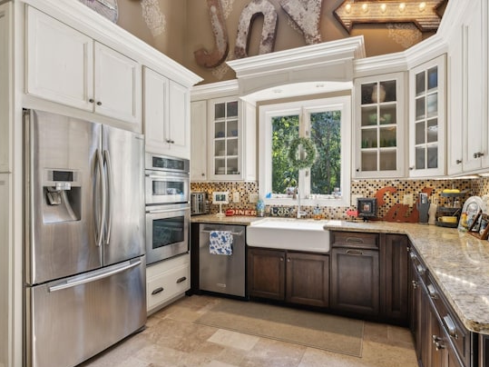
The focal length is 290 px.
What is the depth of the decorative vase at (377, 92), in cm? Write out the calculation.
Opposite edges: (378, 83), (378, 102)
Actual span ~ 19.4 cm
Apparent span = 102 - 83 = 19 px
Depth = focal length * actual span / apparent span = 290 * 19.4 / 19 = 296.1 cm
